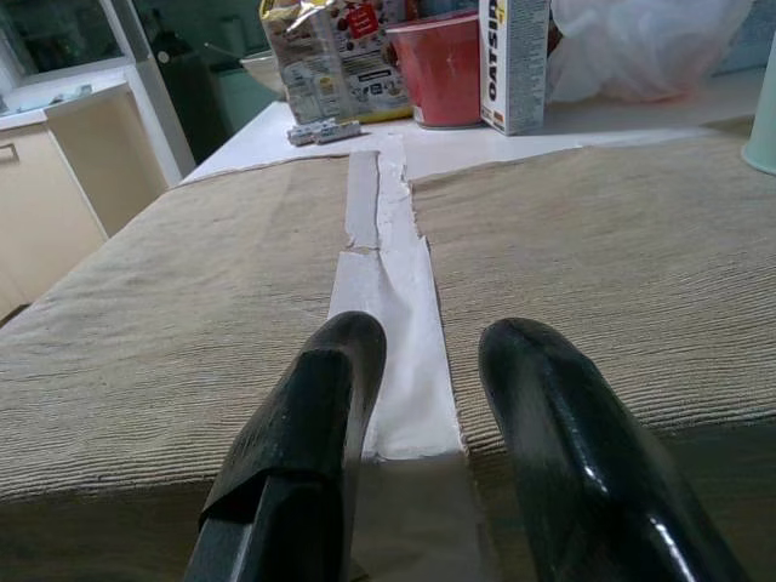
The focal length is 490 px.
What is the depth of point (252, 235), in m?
0.296
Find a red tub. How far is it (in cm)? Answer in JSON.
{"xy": [438, 49], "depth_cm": 39.1}
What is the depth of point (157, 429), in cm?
16.1
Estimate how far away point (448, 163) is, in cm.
35.1
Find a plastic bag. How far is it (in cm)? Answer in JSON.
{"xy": [623, 49], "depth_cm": 31.7}
